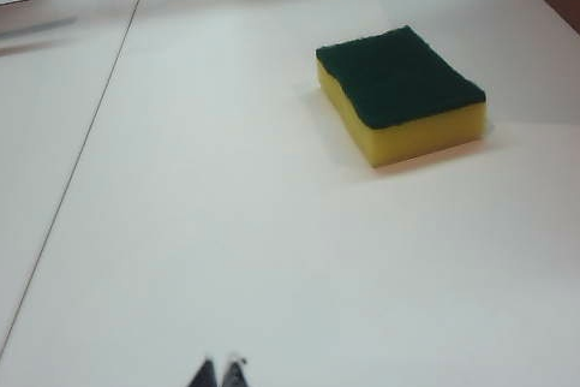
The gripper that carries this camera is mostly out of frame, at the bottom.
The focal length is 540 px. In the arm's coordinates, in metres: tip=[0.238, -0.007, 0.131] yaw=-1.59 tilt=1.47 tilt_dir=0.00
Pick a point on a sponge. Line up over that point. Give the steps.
Sponge: pixel (404, 94)
Going straight down, the gripper lands: below the picture
Error right in the picture ≈ 0.070 m
Error up in the picture ≈ 0.228 m
Picture right, in the arm's axes = (cos(yaw), sin(yaw)) = (cos(-1.59), sin(-1.59)) = (-0.019, -1.000)
Picture up, in the arm's axes = (-sin(yaw), cos(yaw)) = (1.000, -0.019)
Move = error right * picture right + error up * picture up = 0.070 * (-0.019, -1.000) + 0.228 * (1.000, -0.019) = (0.227, -0.074) m
Goal = tip + move = (0.238, -0.007) + (0.227, -0.074) = (0.465, -0.081) m
Distance to move = sqrt(0.227^2 + (-0.074)^2) = 0.239 m
Lined up before the move (within 0.02 m)? 0.239 >= 0.02, so no
